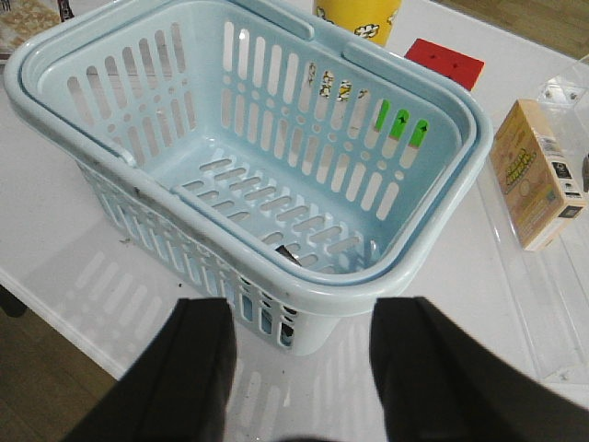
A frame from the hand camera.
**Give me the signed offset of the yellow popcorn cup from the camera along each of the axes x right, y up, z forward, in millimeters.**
[88, 216, 516]

